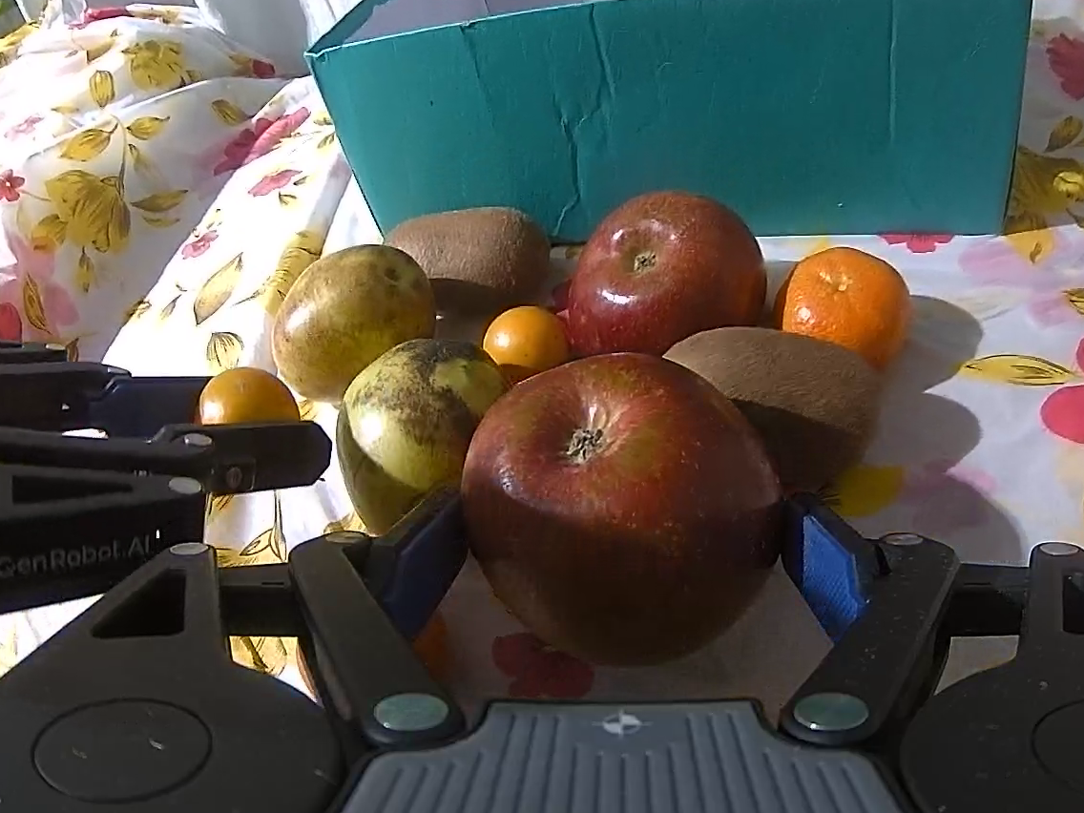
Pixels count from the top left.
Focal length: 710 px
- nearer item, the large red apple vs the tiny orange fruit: large red apple
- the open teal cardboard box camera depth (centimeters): 25.1
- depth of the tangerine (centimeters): 21.3
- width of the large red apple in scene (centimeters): 5.7
